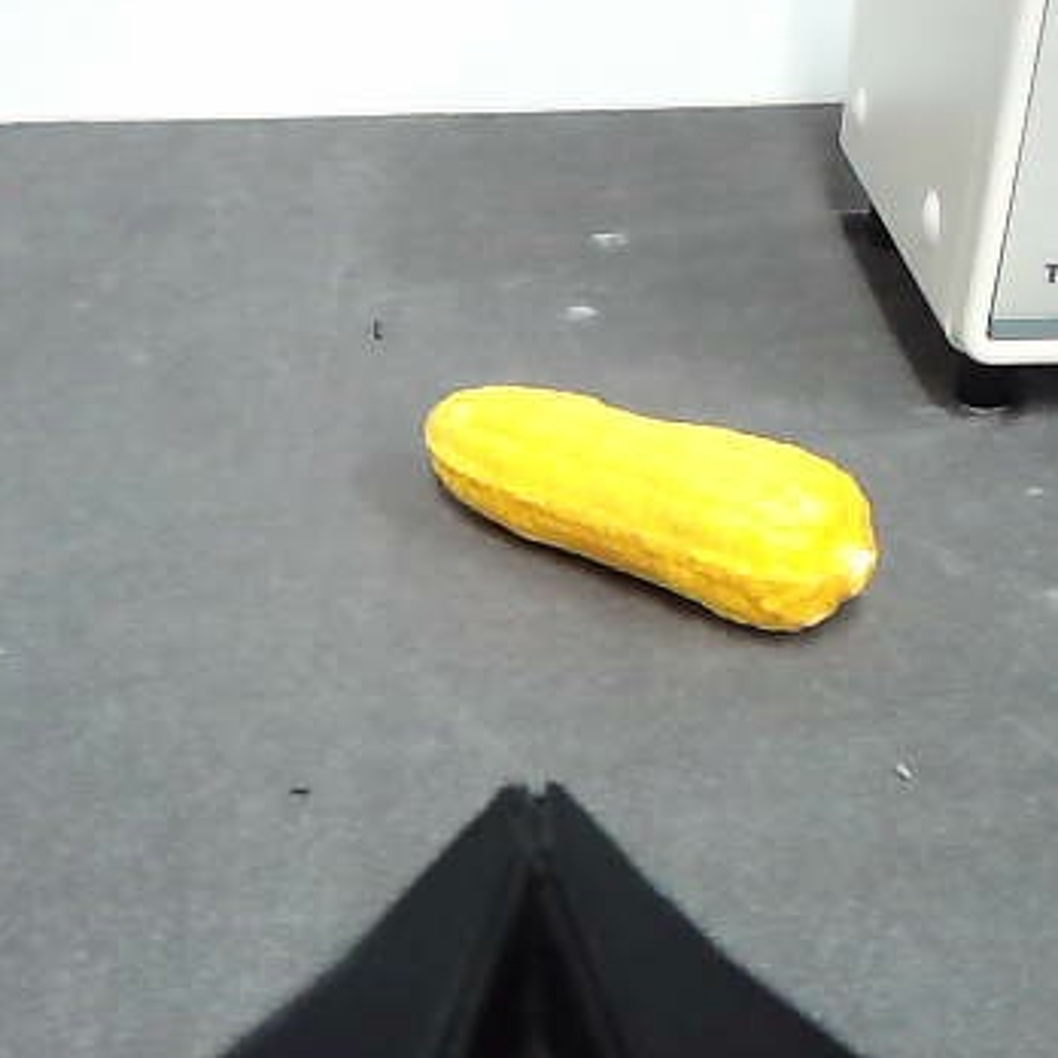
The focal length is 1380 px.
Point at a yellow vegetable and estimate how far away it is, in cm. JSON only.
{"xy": [755, 527], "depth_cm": 32.8}
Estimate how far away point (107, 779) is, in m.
0.310
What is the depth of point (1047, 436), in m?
0.428
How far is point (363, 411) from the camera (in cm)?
45.4
